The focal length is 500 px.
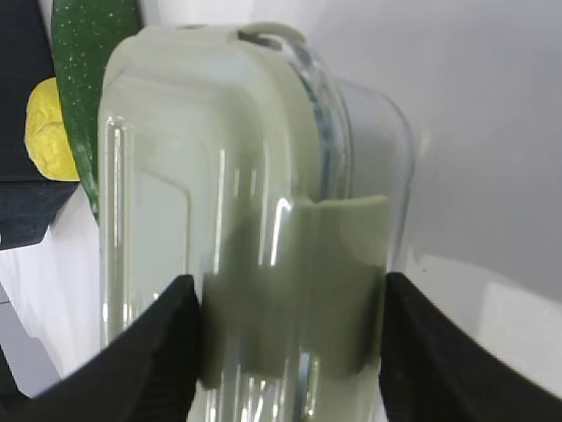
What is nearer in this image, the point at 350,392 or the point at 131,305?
the point at 350,392

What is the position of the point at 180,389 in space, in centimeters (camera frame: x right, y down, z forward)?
(-1.9, 3.5, 9.8)

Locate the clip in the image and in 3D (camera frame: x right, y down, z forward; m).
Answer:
(296,284), at (0.003, 0.013, 0.091)

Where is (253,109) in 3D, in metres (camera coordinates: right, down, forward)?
(-0.005, -0.019, 0.093)

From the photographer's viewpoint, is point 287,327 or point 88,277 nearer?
point 287,327

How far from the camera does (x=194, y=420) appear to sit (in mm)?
115

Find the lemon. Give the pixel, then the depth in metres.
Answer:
[52, 130], 0.269 metres

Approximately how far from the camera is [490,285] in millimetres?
125

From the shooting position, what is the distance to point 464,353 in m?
0.08

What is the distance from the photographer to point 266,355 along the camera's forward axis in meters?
0.10

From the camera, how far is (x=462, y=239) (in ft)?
0.42

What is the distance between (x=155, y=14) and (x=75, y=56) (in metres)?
0.04

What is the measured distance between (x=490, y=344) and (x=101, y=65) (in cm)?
20.2

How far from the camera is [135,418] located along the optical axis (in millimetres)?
71

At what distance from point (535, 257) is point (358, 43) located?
3.06 inches

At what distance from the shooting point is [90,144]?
0.772 ft

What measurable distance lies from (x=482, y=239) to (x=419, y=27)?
0.189 ft

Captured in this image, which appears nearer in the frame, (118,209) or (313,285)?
(313,285)

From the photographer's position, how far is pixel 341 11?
151 millimetres
